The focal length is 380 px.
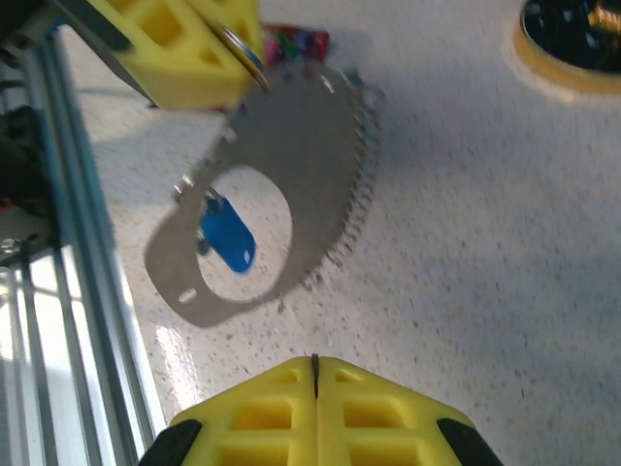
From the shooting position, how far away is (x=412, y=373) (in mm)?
256

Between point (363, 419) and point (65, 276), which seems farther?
point (65, 276)

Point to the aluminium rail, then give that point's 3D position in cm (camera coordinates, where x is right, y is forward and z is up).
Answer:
[58, 252], at (-22.8, 33.9, -1.4)

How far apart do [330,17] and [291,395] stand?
1.533 ft

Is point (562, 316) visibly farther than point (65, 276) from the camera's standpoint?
No

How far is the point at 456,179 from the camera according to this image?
0.320 m

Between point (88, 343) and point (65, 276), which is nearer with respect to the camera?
point (88, 343)

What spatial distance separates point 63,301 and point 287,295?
0.632ft

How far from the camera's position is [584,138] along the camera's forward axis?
0.322 metres

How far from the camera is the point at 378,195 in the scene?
12.71 inches

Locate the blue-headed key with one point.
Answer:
(227, 238)

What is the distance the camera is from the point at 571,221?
0.950 feet

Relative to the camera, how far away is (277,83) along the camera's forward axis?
121 millimetres

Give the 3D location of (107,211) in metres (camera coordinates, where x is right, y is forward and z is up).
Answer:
(-0.193, 0.356, 0.024)

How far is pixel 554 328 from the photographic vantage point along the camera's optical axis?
257 millimetres

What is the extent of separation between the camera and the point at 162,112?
40.4cm

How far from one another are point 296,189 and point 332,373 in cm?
8.9

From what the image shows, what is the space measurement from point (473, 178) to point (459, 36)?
0.183 m

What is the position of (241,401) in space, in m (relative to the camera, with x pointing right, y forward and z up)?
(-0.013, 0.071, -0.031)
